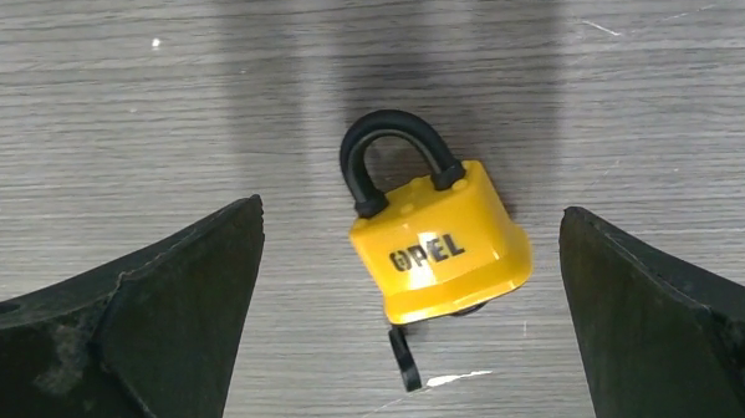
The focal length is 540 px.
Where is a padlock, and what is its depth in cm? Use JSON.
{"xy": [440, 243], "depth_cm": 15.5}
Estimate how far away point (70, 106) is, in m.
0.170
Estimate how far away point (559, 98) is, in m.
0.165
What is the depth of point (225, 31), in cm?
15.8
